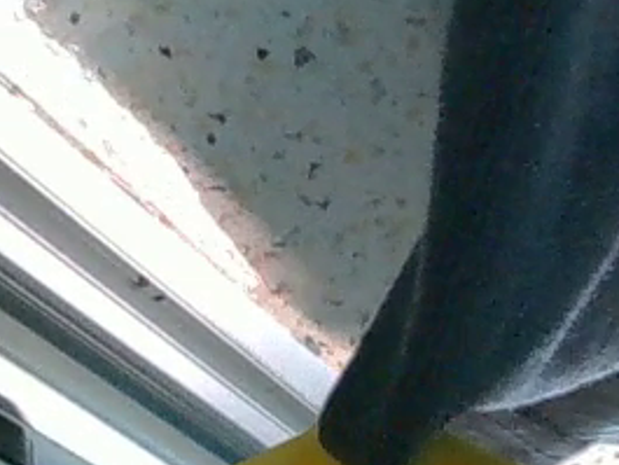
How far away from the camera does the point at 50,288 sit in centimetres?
15.6

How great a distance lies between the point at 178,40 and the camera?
13.3 centimetres

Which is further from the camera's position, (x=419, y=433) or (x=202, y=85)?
(x=202, y=85)

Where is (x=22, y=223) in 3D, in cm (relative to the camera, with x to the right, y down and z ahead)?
(-4.5, -0.2, 14.7)

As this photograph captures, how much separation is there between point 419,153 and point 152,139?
0.045 meters

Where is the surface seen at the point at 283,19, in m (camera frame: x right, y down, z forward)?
(-0.004, -0.032, 0.134)

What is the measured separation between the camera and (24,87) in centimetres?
13.2

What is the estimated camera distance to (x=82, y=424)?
0.178 m

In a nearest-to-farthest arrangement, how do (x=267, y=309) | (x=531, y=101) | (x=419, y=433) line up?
(x=419, y=433) < (x=531, y=101) < (x=267, y=309)

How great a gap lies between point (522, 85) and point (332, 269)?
0.184 feet

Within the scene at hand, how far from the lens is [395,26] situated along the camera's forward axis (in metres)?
0.139

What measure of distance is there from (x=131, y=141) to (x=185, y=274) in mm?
29

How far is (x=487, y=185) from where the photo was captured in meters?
0.124

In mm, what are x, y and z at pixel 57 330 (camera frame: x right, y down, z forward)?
(-43, 17, 162)

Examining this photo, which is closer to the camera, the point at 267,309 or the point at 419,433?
the point at 419,433

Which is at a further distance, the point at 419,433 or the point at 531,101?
the point at 531,101

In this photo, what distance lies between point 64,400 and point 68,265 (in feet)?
0.105

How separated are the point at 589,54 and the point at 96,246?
85mm

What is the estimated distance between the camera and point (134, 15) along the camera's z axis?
129 mm

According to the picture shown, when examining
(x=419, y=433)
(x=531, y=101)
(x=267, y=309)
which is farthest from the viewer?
(x=267, y=309)

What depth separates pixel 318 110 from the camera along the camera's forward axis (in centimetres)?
14.6

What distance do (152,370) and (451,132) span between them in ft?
0.257

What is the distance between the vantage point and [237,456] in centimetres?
19.5
